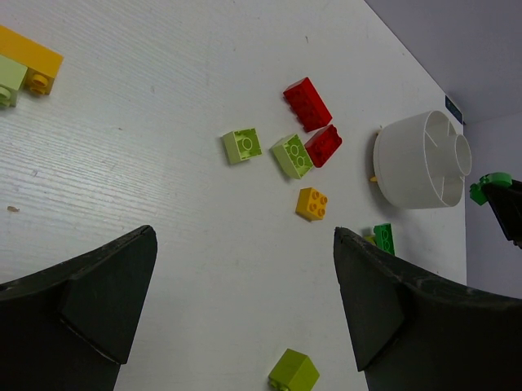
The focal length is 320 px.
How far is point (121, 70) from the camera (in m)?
0.28
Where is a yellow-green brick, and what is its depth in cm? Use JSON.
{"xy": [13, 72], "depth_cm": 20.7}
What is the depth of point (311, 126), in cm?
41.9
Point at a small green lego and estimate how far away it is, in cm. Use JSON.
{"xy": [241, 142], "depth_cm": 33.2}
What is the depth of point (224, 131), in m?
0.35
